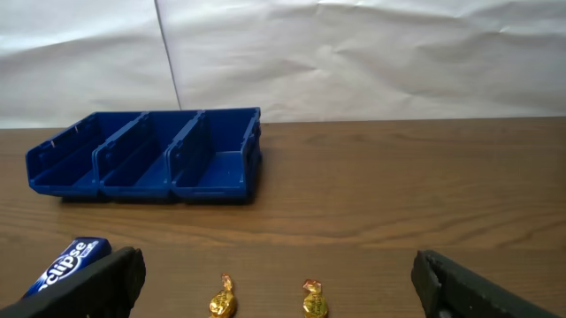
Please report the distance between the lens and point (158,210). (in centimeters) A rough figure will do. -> From where the picture was taken, point (158,210) is about 39 centimeters away.
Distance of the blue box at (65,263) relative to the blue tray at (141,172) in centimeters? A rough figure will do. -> The segment joining the blue tray at (141,172) and the blue box at (65,263) has a length of 19 centimeters.
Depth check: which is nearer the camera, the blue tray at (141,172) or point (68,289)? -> In this photo, of the blue tray at (141,172) and point (68,289), the one closer to the camera is point (68,289).
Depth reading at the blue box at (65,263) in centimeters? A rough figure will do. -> Along the camera's viewing axis, the blue box at (65,263) is 29 centimeters out.
